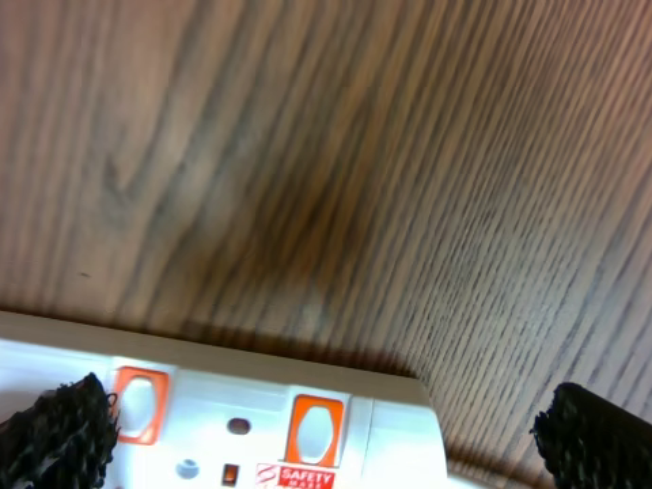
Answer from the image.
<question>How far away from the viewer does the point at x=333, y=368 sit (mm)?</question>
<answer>150</answer>
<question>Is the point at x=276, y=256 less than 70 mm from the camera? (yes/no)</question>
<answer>no</answer>
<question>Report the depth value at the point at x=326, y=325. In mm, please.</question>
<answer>151</answer>
